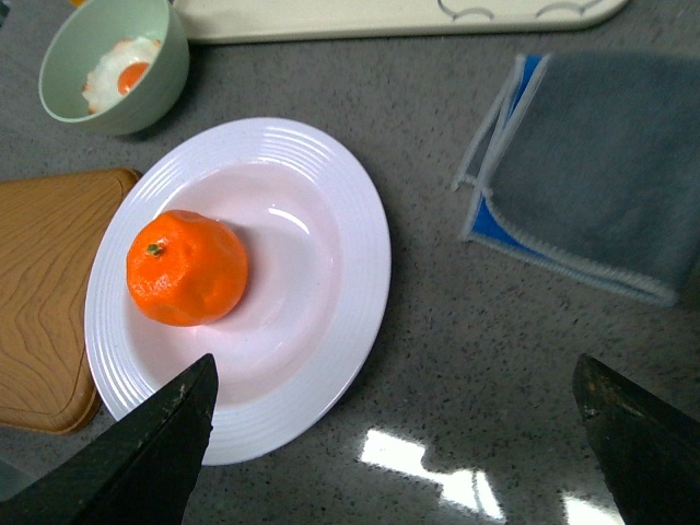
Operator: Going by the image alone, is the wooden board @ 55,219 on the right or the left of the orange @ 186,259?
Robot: left
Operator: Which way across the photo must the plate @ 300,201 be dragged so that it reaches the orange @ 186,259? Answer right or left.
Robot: left
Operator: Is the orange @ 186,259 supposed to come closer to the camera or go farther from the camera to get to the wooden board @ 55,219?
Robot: farther
